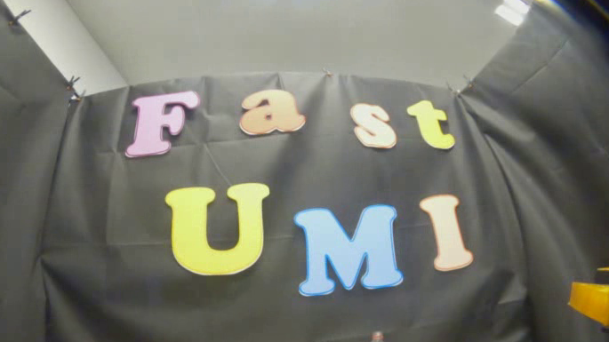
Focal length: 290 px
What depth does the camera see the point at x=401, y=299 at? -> About 89.8 centimetres.
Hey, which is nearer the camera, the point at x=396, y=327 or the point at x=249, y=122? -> The point at x=396, y=327.
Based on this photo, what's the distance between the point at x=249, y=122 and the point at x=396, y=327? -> About 106.3 centimetres.
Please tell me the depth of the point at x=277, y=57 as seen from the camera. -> About 252.3 centimetres.
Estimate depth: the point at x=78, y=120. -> About 103.5 centimetres.
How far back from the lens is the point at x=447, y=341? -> About 82.7 centimetres.
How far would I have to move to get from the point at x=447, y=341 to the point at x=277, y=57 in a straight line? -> About 268.4 centimetres.
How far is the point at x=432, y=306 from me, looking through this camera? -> About 89.5 centimetres.
